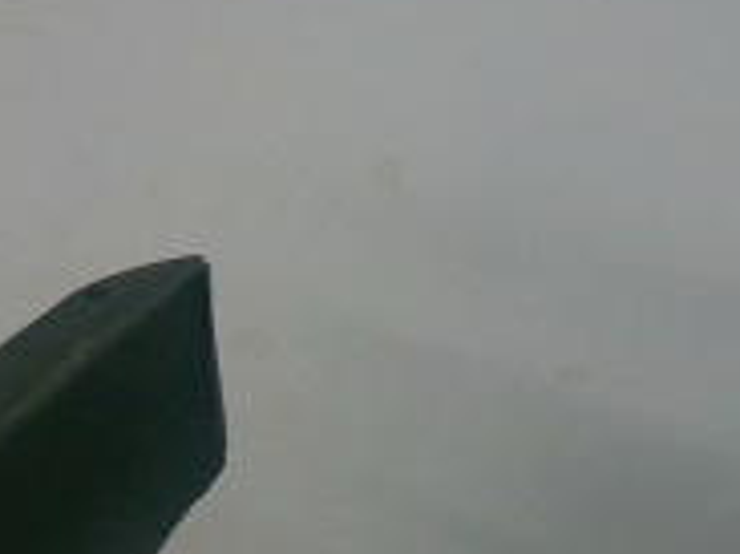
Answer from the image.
Prompt: what's the real distance pixel [365, 487] to pixel [475, 527]
In millimetres, please. Just the number.
Response: 20

Prompt: Tell me how far into the scene pixel [475, 527] sits, measured from the camera. In millimetres, please. Just the number.
Response: 141

Prompt: Could you tell me how far apart pixel [701, 111] and pixel [406, 175] really are? In millimetres, please. Just the number.
Response: 63

Prompt: Depth of pixel [576, 402] from the viewer? In millimetres, please. Just the number.
Response: 147

